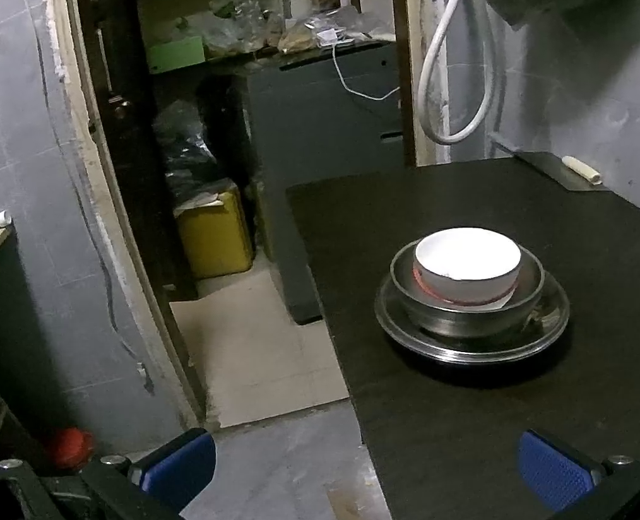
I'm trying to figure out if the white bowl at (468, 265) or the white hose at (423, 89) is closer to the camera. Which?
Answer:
The white bowl
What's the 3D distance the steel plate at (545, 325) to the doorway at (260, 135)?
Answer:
1111 mm
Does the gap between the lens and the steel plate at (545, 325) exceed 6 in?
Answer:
Yes
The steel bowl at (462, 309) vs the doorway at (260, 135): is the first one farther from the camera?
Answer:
No
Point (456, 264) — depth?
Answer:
349 mm
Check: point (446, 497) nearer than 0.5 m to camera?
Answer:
Yes
